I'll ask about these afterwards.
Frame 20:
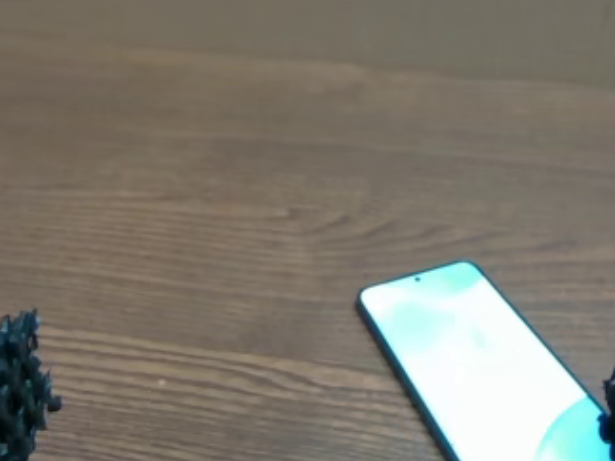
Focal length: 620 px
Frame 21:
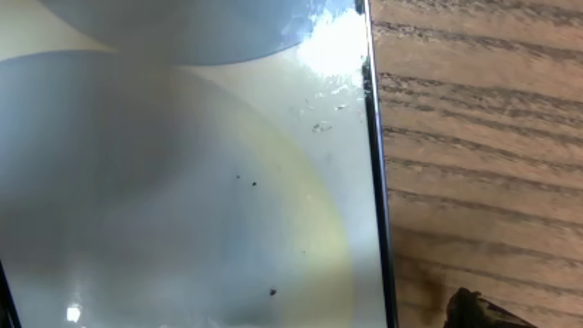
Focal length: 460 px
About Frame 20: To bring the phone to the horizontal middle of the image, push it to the left.
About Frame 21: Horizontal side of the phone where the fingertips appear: right
